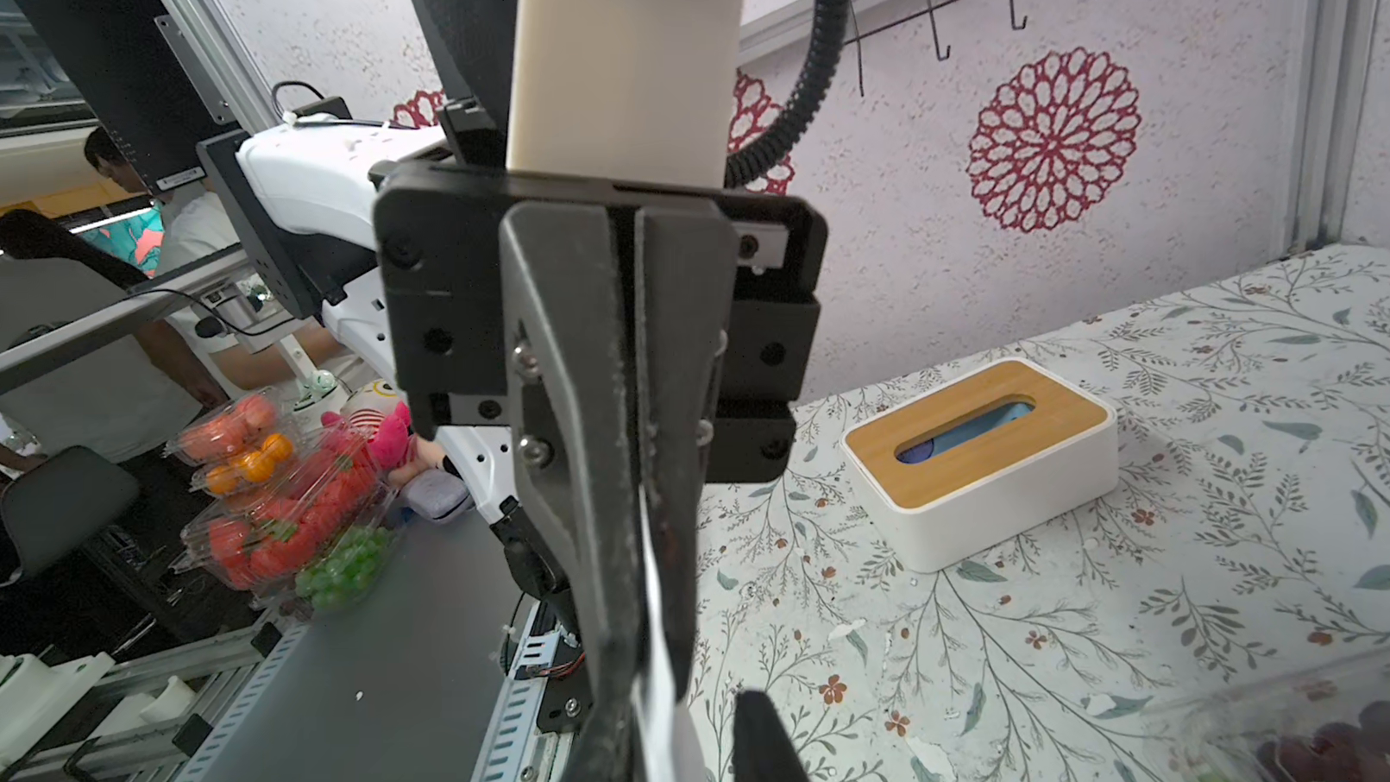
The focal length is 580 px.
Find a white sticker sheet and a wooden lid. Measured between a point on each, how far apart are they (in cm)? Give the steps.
White sticker sheet: pixel (671, 752), depth ≈ 7.8 cm
Wooden lid: pixel (982, 444), depth ≈ 44.8 cm
Gap in the image plane ≈ 23.3 cm
Depth gap = 44.8 − 7.8 = 37.0 cm
Straight-line distance = √(gap in the image plane² + depth gap²) = √(23.3² + 37.0²) = 43.7 cm
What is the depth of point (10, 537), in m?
1.698
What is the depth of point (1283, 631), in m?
0.328
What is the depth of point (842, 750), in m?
0.366
